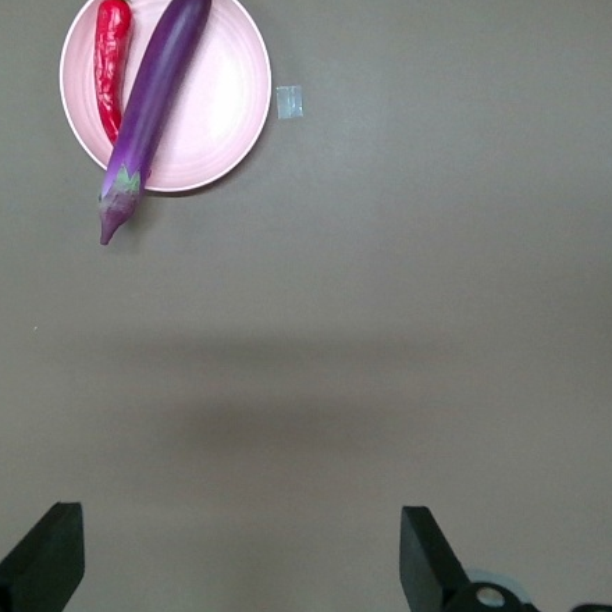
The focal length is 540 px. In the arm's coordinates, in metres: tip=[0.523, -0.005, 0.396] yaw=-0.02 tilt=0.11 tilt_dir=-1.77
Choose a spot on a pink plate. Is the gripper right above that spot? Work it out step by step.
Pink plate: pixel (220, 111)
Going straight down, the gripper lands at: (275, 295)
Gap right in the picture ≈ -0.050 m
Gap up in the picture ≈ 0.182 m
Picture right, in the arm's axes = (cos(yaw), sin(yaw)) = (cos(-0.02), sin(-0.02)) = (1.000, -0.020)
Picture up, in the arm's axes = (-sin(yaw), cos(yaw)) = (0.020, 1.000)
Move = gap right × picture right + gap up × picture up = -0.050 × (1.000, -0.020) + 0.182 × (0.020, 1.000) = (-0.046, 0.183) m
Target = tip + move = (0.523, -0.005) + (-0.046, 0.183) = (0.477, 0.178) m
Distance to move = √((-0.046)² + 0.183²) = 0.189 m
Lined up (within 0.02 m)? 0.189 ≥ 0.02, so no
